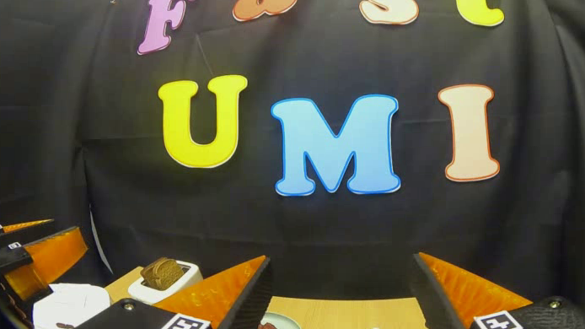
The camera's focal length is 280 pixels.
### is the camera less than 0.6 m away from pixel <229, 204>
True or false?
false

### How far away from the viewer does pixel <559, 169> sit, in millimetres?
Around 486 mm.

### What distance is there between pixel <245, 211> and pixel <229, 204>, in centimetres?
Roughly 6 cm in a straight line.

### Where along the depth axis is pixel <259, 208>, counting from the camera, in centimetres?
78 cm or so.

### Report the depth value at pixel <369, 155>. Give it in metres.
0.70 m or so.

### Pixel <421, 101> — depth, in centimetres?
Looks like 66 cm.

